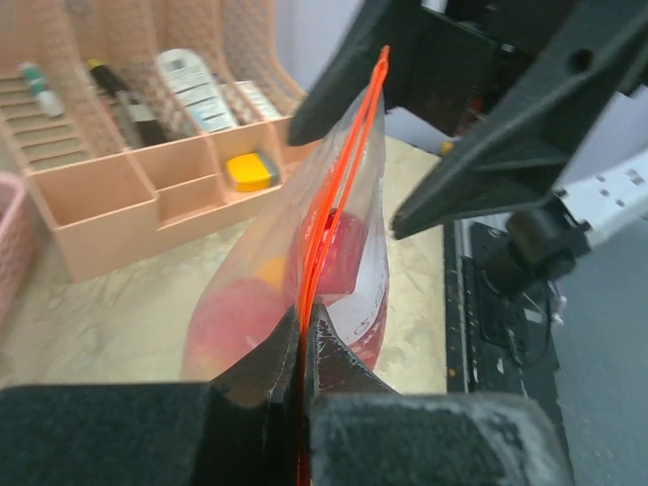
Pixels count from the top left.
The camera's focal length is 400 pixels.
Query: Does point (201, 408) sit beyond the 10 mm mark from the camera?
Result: yes
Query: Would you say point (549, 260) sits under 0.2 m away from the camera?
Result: no
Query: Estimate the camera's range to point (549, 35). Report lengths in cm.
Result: 15.4
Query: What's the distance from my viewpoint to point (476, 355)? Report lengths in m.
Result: 0.469
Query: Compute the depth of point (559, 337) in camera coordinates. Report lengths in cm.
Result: 52.9
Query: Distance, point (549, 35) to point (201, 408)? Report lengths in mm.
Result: 183
